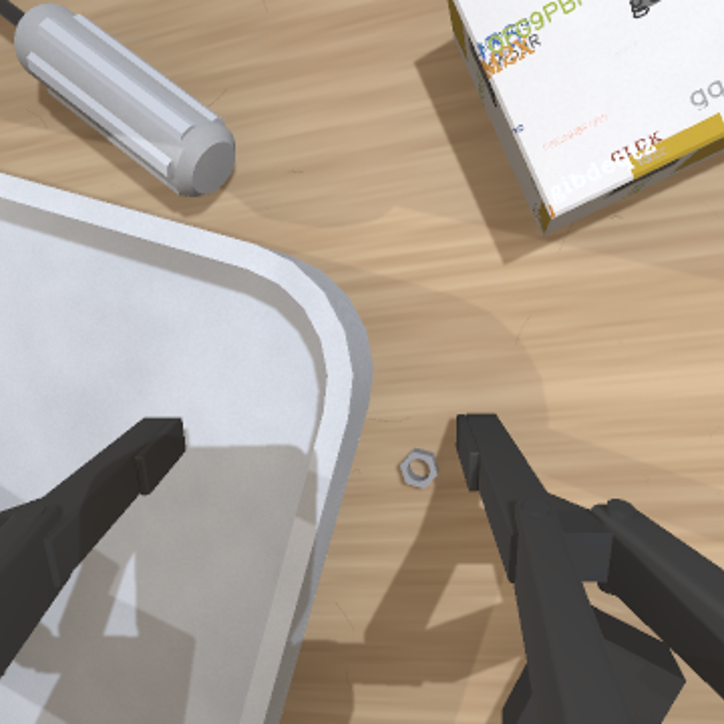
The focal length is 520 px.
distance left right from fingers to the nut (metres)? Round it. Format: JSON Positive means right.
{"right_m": 0.03}

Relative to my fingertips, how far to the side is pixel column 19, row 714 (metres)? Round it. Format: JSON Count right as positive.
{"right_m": -0.12}

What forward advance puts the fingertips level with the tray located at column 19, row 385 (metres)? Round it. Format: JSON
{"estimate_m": 0.04}

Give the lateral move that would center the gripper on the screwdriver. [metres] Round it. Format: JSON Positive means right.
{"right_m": -0.05}

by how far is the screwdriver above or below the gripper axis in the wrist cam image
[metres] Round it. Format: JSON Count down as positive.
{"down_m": -0.09}

